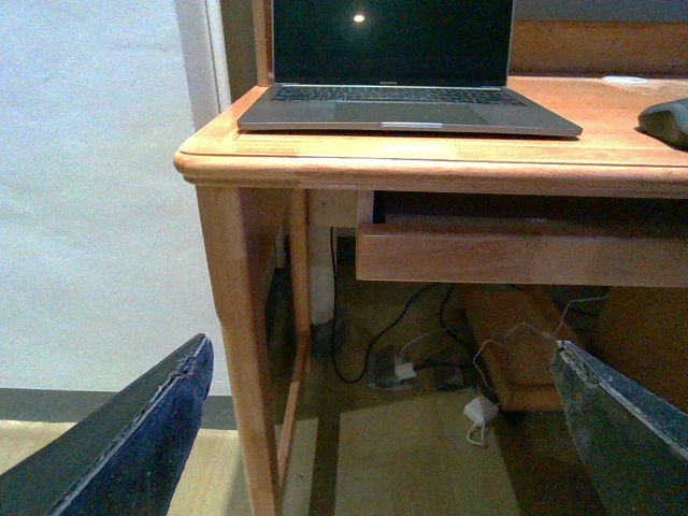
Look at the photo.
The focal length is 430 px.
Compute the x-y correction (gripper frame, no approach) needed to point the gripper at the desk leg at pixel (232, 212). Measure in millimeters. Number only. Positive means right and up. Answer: [-102, -74]
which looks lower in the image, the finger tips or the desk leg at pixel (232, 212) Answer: the finger tips
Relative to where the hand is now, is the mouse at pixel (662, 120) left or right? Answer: right
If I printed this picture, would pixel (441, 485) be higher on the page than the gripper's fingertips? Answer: no
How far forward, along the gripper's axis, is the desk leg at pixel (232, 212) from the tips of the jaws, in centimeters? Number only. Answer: 25.9
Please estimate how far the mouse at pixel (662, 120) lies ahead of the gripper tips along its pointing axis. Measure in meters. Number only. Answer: 0.305
